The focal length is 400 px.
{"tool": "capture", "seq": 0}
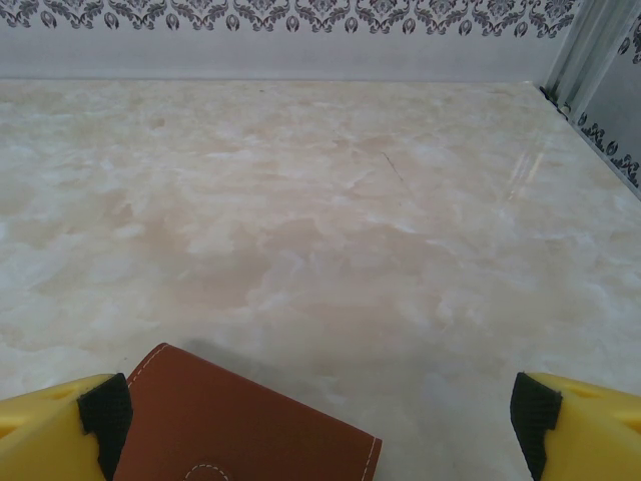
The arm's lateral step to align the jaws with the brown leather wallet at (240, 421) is 3 centimetres left.
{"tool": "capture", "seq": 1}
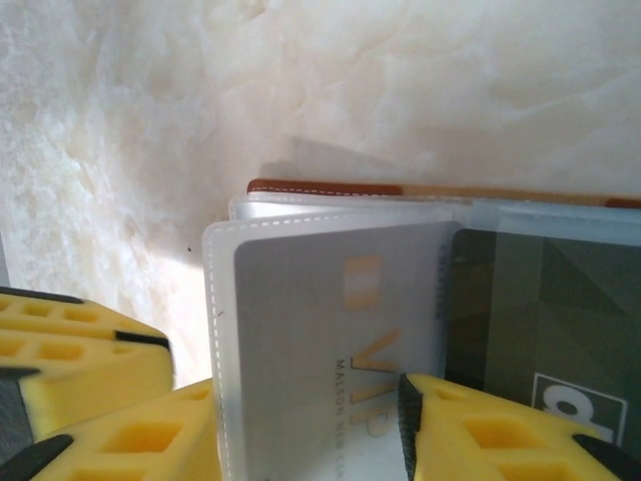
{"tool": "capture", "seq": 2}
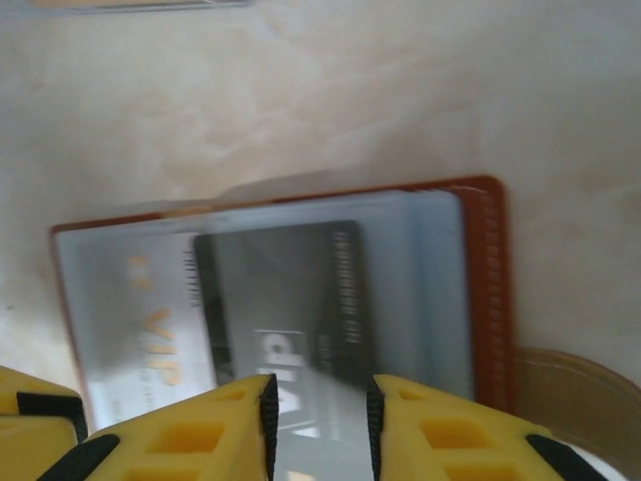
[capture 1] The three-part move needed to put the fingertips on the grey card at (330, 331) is 0 centimetres right, 2 centimetres up and 0 centimetres back.
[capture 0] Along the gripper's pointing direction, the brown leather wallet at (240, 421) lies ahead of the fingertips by 4 centimetres.
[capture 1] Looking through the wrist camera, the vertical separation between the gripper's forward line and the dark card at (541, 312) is 3 centimetres up.
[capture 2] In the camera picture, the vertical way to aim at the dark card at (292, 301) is up.
